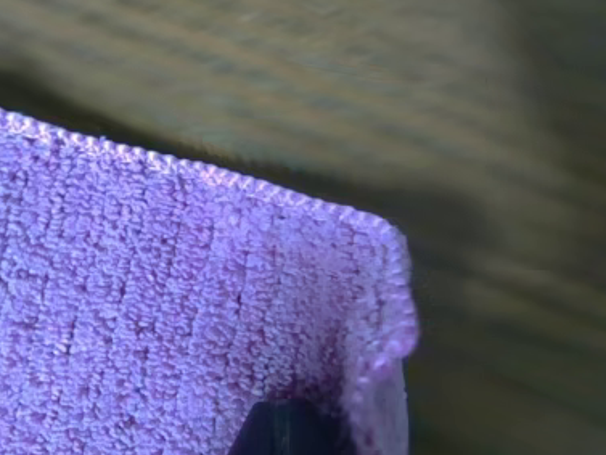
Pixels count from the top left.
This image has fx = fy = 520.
Input: For this image, is the spot at (222, 237) less than 20 centimetres away from the camera? Yes or no?
Output: yes
Input: Give me the range from the camera to the spot at (47, 356). Answer in centimeters.
Output: about 9.7 centimetres
Input: From where this photo was taken, how far away is the spot at (148, 434) (centimeters)?
Output: about 9.5 centimetres
